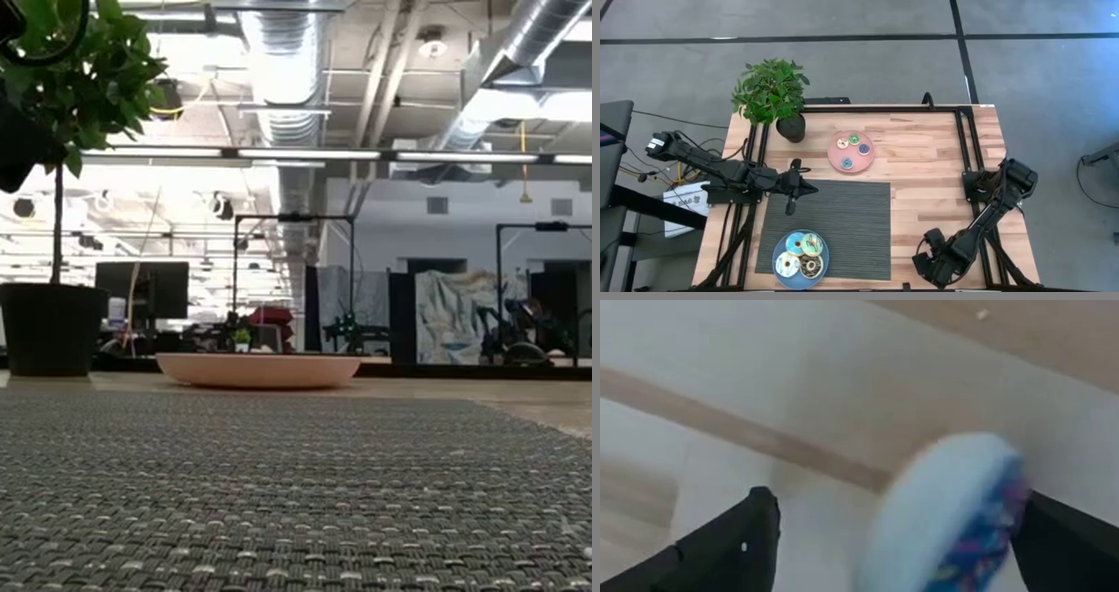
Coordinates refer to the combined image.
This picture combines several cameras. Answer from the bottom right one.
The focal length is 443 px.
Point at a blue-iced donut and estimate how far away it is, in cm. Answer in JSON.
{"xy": [945, 542], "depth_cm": 9.5}
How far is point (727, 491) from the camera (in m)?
0.118
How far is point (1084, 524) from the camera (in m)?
0.083
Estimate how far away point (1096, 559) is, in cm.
7.3
